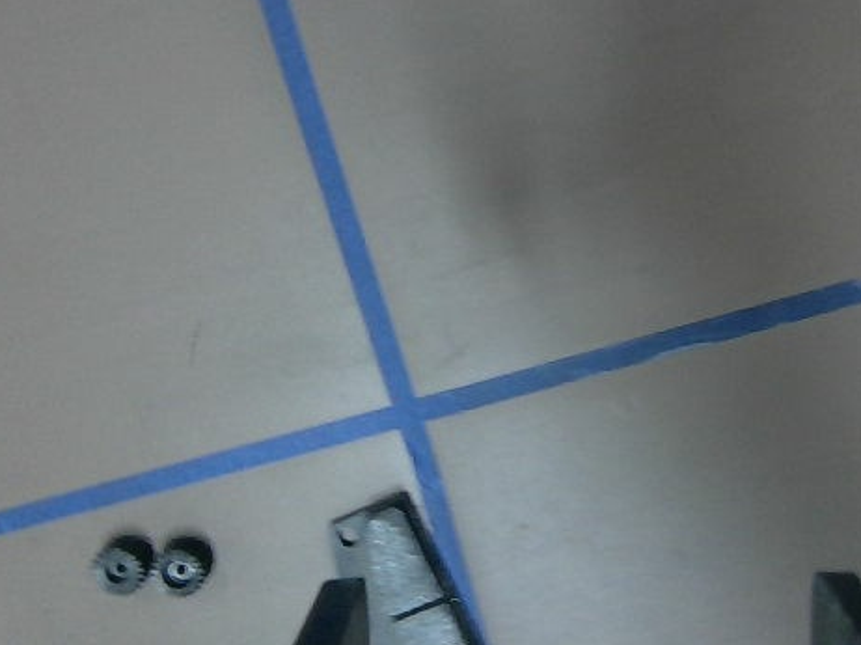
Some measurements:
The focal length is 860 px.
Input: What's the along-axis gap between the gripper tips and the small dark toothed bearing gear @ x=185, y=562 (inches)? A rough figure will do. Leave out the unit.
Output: 7
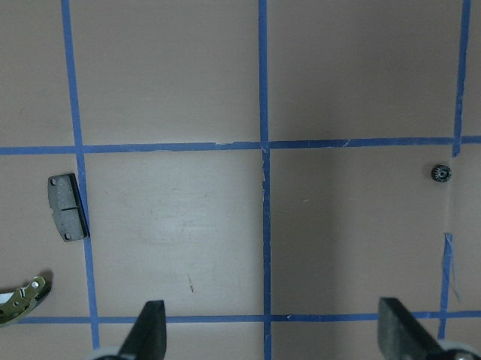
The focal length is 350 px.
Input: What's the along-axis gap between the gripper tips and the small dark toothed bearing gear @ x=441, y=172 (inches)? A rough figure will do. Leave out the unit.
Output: 11
